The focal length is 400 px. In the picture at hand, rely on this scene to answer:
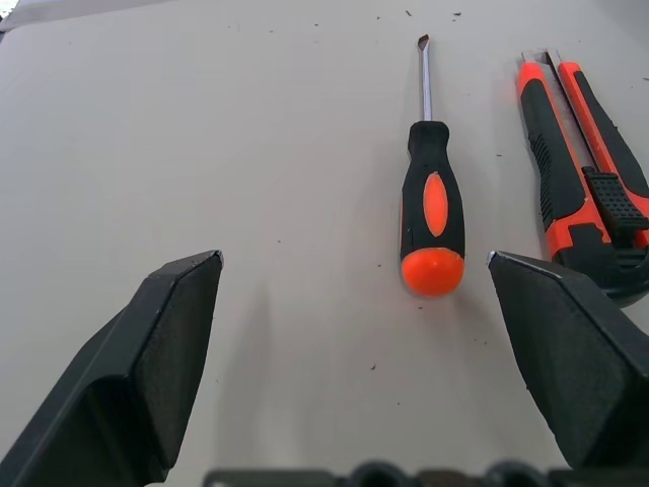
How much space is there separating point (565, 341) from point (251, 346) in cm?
9.5

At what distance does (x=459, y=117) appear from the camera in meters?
0.185

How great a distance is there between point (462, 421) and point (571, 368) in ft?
0.169

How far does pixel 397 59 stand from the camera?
21.5cm

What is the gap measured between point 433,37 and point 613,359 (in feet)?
0.703

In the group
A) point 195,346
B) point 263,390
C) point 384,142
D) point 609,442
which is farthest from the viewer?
point 384,142

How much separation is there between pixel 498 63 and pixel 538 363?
18.0 centimetres

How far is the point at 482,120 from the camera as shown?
183mm

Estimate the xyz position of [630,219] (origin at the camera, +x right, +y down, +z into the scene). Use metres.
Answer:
(0.106, -0.009, 0.136)

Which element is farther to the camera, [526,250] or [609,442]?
[526,250]

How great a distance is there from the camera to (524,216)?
5.96 inches

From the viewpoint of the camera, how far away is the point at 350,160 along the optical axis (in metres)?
0.176

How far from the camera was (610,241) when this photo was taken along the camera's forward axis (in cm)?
13.5

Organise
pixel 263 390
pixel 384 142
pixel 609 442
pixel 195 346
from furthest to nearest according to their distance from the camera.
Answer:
pixel 384 142 > pixel 263 390 > pixel 195 346 > pixel 609 442

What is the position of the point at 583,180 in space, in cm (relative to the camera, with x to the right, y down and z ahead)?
(9.9, -2.5, 15.0)

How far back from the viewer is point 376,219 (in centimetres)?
15.7

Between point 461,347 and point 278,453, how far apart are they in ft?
0.213

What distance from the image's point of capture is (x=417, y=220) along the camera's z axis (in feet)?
0.472

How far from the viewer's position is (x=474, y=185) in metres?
0.162

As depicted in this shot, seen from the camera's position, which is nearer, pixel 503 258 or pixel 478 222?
pixel 503 258

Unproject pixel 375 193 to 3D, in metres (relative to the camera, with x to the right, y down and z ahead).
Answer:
(0.021, -0.022, 0.164)

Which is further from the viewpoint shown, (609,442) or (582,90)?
(582,90)

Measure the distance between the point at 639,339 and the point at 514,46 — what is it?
203mm
